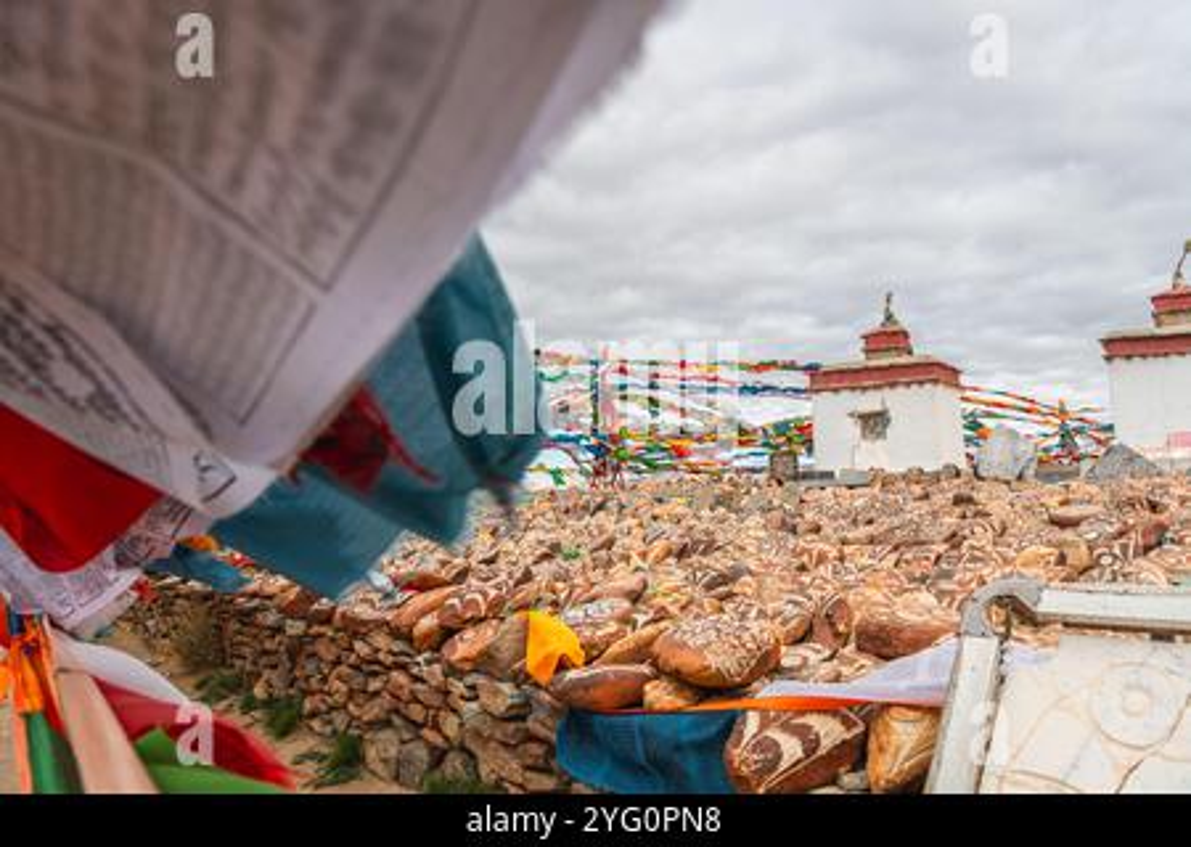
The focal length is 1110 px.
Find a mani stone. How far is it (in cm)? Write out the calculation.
Position in the image: (718, 652)
Opposite edges: (655, 652), (779, 649)
Size in the image = sqrt((779 - 655)^2 + (652 - 649)^2) = 124 px
Physical size: about 32.0 cm
Depth = focal length * physical size / size in the image = 1110 * 32.0 / 124 = 286.5 cm
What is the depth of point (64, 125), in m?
1.378
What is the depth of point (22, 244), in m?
1.469
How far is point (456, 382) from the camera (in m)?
1.652
